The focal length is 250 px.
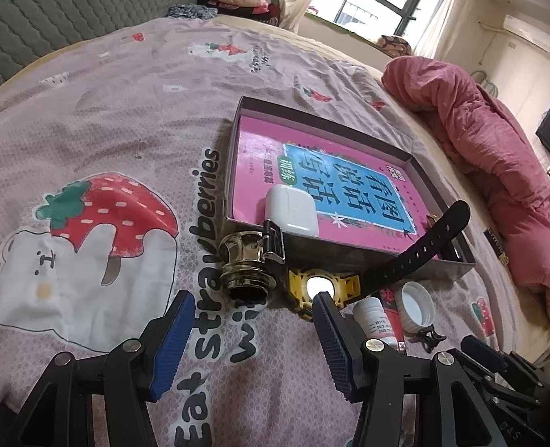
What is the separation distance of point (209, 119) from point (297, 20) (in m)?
2.452

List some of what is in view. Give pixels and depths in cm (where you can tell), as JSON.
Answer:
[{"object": "yellow-cased wristwatch", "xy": [321, 287]}, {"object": "brass-coloured metal fitting", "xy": [245, 260], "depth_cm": 15.1}]

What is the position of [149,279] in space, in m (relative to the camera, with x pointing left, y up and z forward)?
(0.078, -0.035, 0.141)

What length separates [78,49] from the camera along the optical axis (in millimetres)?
326

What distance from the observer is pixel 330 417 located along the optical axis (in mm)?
131

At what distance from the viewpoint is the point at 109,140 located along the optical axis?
0.673 feet

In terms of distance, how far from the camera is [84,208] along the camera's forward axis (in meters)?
0.150

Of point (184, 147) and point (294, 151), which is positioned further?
point (294, 151)

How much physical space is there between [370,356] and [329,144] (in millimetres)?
322

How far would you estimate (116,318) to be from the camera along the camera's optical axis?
0.399 ft

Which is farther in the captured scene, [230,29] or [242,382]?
[230,29]

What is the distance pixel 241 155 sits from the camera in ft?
0.847

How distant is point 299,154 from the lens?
0.298 metres

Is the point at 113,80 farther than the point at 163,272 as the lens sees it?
Yes

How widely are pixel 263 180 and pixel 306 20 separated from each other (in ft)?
9.562

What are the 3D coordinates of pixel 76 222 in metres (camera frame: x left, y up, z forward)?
(0.143, 0.002, 0.141)

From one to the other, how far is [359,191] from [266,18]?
1883mm

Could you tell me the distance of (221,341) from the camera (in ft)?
0.451
